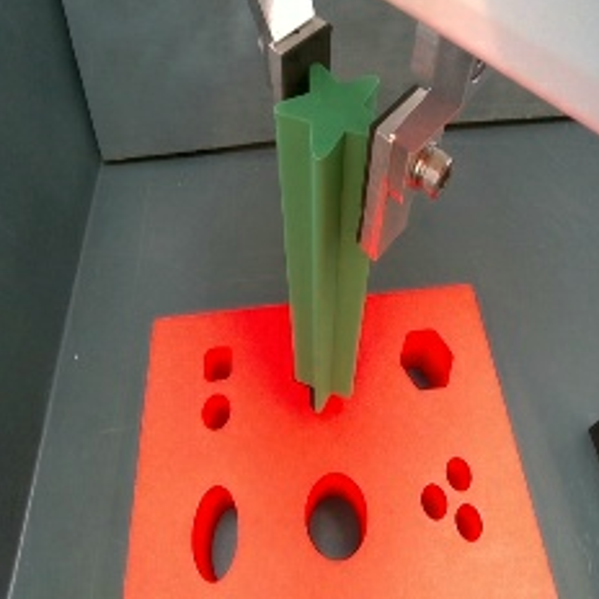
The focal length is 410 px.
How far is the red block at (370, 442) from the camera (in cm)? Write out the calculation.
Real size ≈ 22.8 cm
Endpoints: (140, 442), (512, 442)
Size in the image = 512 − 140 = 372 px
Distance from the camera = focal length × real size ÷ size in the image = 410 × 22.8 ÷ 372 = 25.1 cm
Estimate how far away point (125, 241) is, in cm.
37.9
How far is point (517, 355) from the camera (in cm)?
32.3
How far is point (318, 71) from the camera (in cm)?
13.6
